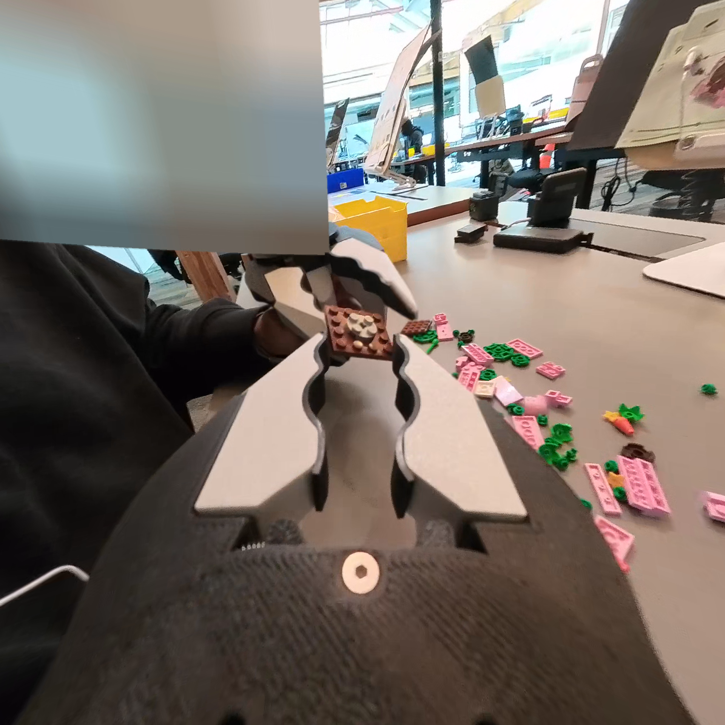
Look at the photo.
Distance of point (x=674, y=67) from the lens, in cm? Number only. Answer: 29.8
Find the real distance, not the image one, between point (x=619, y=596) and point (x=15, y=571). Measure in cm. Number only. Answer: 22.2
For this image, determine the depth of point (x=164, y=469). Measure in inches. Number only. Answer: 2.8
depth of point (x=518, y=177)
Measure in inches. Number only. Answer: 105.4
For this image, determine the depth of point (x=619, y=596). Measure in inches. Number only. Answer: 2.0
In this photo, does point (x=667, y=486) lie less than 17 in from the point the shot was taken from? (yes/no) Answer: Yes.
